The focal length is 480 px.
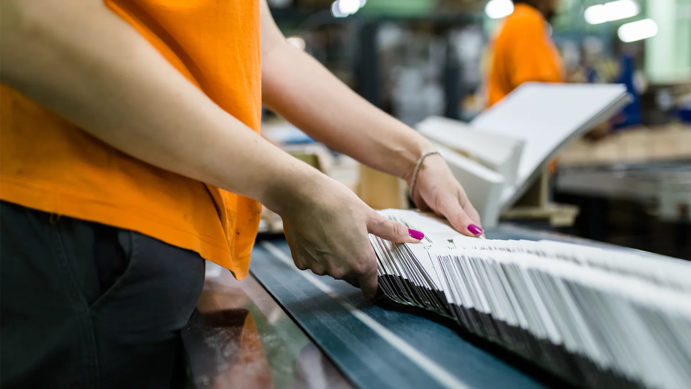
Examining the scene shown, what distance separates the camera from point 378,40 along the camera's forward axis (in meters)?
4.10

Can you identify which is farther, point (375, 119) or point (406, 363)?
point (375, 119)

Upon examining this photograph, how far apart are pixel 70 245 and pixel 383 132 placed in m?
0.55

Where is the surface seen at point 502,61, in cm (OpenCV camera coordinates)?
(76, -65, 234)

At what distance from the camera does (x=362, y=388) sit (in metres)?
0.41

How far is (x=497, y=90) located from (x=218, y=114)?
2.17 metres

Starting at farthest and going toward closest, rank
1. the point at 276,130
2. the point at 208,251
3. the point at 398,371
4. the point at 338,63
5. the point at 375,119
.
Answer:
the point at 338,63 > the point at 276,130 > the point at 375,119 > the point at 208,251 > the point at 398,371

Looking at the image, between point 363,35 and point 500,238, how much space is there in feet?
10.8

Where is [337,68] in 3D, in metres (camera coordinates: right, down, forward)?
(-0.07, -1.08, 4.11)

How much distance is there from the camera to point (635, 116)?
321 cm

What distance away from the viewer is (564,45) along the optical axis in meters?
4.71

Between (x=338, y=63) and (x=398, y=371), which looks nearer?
(x=398, y=371)

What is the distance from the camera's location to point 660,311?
0.34 meters

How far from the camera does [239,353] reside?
1.67ft

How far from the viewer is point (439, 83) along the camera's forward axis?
14.2 feet

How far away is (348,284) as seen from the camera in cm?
73

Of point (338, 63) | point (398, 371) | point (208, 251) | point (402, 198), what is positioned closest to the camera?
point (398, 371)

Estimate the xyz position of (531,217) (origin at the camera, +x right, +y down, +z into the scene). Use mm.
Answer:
(606, 74, 1563)

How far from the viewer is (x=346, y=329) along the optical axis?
21.7 inches

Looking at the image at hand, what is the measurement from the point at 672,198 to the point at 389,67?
8.66ft

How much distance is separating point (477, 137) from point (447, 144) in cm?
9

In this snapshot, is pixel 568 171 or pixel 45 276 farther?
pixel 568 171

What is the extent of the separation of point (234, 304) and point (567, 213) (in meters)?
1.20
